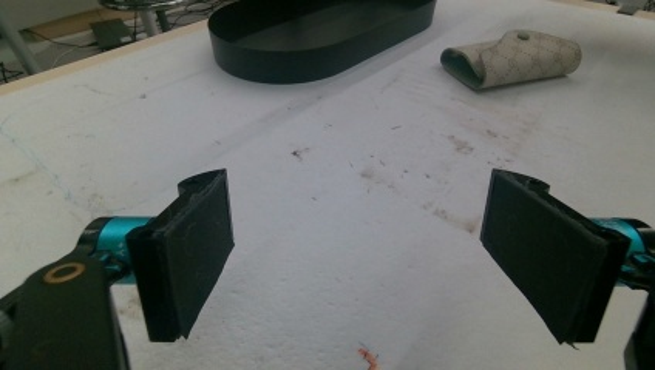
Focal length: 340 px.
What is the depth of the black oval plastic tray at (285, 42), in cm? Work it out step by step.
Physical size ≈ 20.4 cm
Edges: (212, 41), (402, 41)
Size in the image = 402 − 212 = 190 px
Distance = focal length × physical size / size in the image = 340 × 20.4 / 190 = 36.5 cm
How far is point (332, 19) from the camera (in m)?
0.43
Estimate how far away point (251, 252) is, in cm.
17.3
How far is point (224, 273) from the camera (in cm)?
16.3
